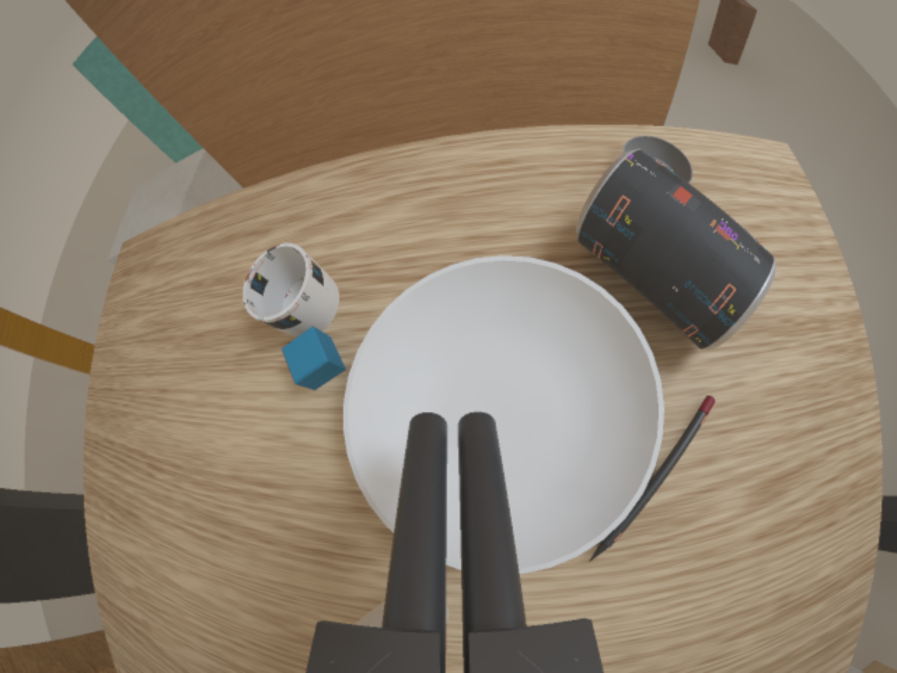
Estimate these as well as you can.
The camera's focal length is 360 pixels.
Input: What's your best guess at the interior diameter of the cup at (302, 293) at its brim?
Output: 5.1 centimeters
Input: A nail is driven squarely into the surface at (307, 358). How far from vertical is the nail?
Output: 0 deg
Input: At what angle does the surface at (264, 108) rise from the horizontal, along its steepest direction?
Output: 90 deg
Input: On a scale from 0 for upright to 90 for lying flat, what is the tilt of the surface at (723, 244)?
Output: 81 deg
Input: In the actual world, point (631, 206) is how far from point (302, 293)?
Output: 19.6 centimeters
